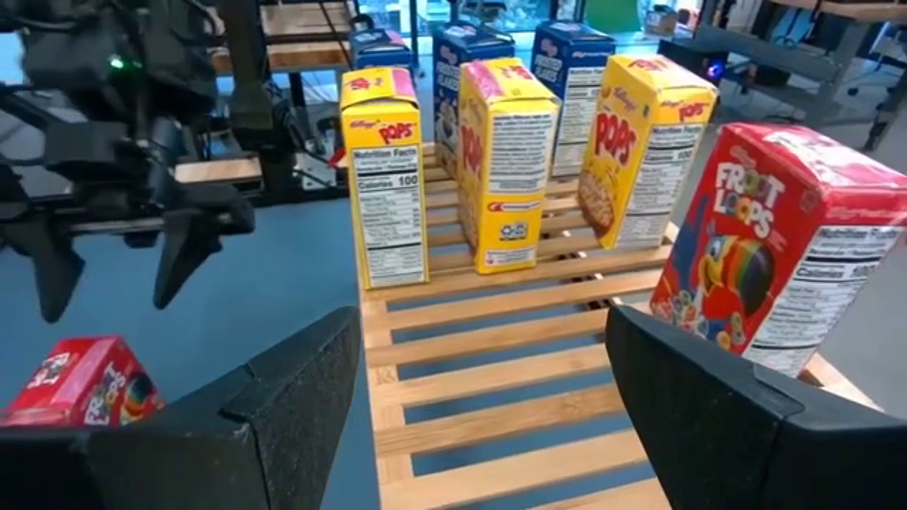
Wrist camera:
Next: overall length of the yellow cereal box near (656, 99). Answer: about 133 mm
